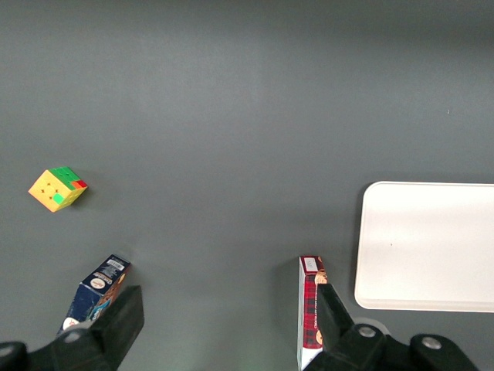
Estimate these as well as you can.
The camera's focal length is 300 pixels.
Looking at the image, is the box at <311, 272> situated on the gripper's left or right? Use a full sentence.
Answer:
Relative to my fingers, the box at <311, 272> is on my right.
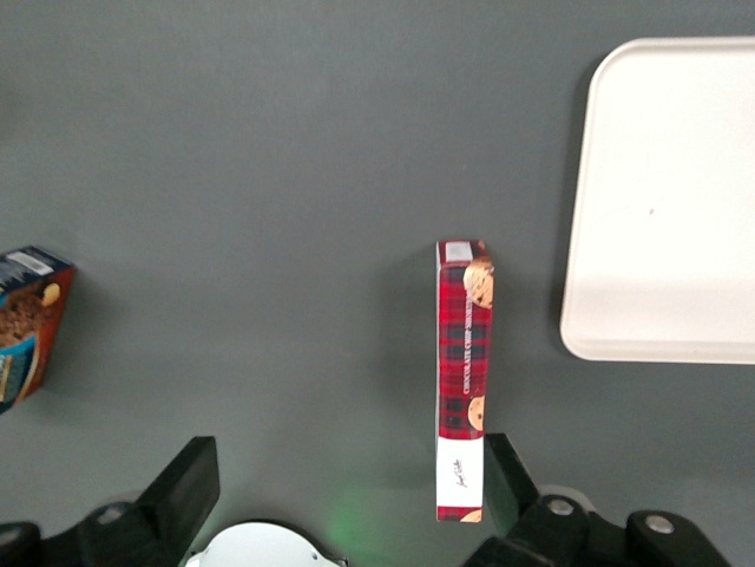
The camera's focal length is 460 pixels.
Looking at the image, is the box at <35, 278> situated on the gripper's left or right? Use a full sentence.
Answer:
Relative to my fingers, the box at <35, 278> is on my left.
